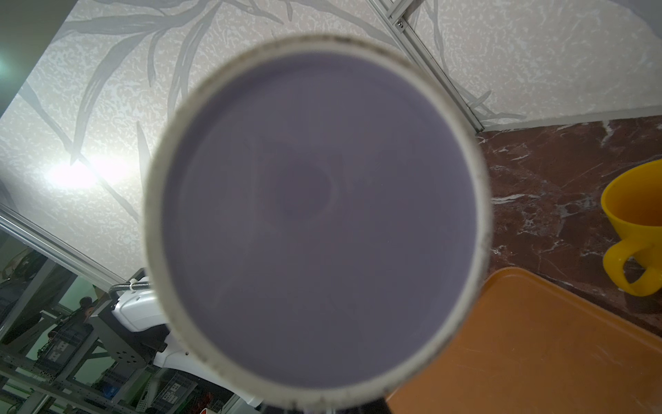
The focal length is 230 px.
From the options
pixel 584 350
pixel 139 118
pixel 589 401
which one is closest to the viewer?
pixel 589 401

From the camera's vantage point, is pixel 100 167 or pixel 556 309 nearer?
pixel 556 309

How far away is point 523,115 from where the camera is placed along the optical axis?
571 millimetres

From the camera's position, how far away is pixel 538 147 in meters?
0.48

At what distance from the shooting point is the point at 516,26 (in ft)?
1.44

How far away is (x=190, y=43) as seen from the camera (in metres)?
0.58

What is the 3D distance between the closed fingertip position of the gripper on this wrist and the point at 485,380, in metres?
0.35

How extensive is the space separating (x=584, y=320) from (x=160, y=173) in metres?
0.43

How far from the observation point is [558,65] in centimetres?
43.7

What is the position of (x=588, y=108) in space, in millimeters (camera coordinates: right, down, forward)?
(518, -183, 452)

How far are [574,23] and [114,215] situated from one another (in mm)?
1058

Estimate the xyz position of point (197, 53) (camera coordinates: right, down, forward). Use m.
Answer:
(-0.315, -0.368, 0.587)

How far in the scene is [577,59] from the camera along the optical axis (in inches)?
16.11

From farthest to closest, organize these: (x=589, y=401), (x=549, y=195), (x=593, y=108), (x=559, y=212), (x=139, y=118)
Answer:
(x=139, y=118)
(x=593, y=108)
(x=549, y=195)
(x=559, y=212)
(x=589, y=401)

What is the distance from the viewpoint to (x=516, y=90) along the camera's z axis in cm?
53.5

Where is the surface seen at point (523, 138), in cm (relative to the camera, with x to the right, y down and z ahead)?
(45.8, -15.1, 52.9)

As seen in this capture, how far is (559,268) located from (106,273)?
1013 millimetres

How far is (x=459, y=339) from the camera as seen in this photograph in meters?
0.36

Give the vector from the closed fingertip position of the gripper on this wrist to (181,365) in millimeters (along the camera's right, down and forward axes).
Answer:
(-229, 189, 286)

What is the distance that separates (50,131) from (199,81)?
388mm

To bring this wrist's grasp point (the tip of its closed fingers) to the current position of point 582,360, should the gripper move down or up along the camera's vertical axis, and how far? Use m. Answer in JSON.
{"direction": "down", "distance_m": 0.105}

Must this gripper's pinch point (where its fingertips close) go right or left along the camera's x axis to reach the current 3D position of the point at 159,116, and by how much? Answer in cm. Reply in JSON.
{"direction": "left", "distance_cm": 42.2}

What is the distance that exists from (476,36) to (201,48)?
2.120 ft

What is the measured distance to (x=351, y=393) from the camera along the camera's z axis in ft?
0.20

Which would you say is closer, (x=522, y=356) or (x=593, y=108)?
(x=522, y=356)

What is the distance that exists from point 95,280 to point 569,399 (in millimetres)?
982

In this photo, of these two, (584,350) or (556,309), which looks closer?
(584,350)
